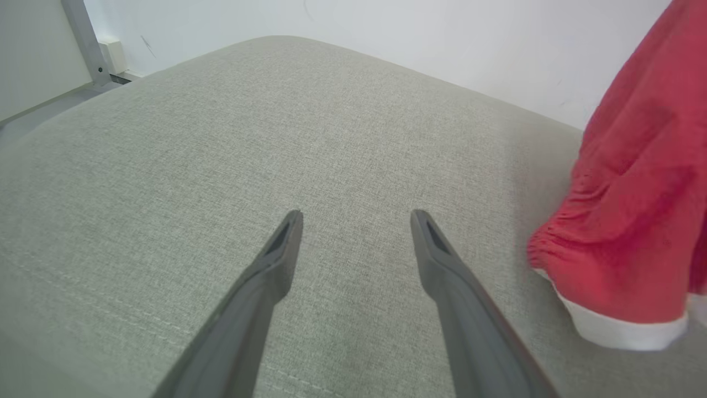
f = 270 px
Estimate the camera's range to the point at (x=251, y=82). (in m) 0.281 m.
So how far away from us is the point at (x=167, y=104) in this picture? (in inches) 9.3 in.
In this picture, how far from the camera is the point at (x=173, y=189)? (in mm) 181 mm.
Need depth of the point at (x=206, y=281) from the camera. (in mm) 152 mm.
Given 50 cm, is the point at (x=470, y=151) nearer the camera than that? Yes.
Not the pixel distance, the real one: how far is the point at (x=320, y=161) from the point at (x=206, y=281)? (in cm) 11.7 cm.
